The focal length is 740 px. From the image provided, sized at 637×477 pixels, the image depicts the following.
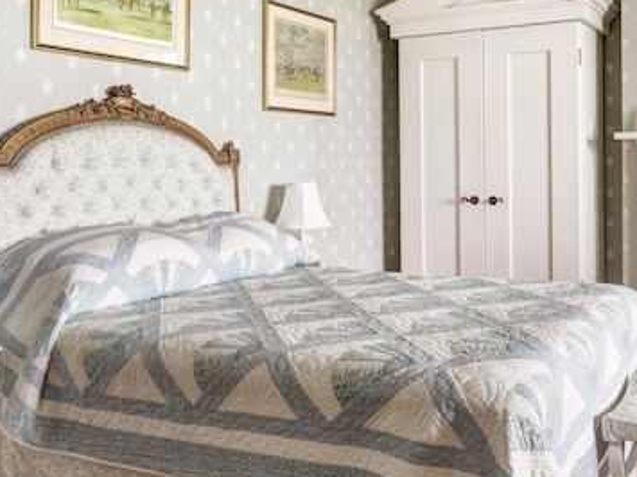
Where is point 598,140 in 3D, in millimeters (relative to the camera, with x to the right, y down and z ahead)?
(1731, -603, 4470)

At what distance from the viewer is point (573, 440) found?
177 centimetres

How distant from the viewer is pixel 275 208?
13.2 ft

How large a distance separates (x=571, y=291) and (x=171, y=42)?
2.02 metres

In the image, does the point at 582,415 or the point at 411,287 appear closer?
the point at 582,415

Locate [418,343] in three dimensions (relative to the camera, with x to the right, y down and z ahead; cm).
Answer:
(26, 27, 191)

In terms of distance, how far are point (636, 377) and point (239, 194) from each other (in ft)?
6.99

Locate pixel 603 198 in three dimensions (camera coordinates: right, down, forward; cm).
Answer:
(181, -26, 461)

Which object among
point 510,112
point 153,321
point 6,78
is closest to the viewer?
point 153,321

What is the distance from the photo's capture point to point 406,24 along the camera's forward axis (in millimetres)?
4663

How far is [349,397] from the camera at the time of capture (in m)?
1.71

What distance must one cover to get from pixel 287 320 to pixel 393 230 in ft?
9.73

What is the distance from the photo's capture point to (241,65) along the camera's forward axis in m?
3.74

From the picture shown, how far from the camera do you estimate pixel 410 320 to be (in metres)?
2.20

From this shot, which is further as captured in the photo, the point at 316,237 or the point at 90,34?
the point at 316,237

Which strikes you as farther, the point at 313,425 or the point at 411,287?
the point at 411,287

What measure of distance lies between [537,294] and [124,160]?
67.5 inches

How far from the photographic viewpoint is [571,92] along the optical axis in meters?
4.14

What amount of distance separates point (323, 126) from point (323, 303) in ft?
6.88

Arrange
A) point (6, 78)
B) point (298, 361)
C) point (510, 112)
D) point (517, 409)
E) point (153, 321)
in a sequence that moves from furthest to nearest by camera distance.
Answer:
point (510, 112) → point (6, 78) → point (153, 321) → point (298, 361) → point (517, 409)

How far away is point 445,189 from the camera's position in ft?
15.3

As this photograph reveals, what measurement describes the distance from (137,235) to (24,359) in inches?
22.7

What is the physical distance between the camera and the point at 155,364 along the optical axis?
78.8 inches
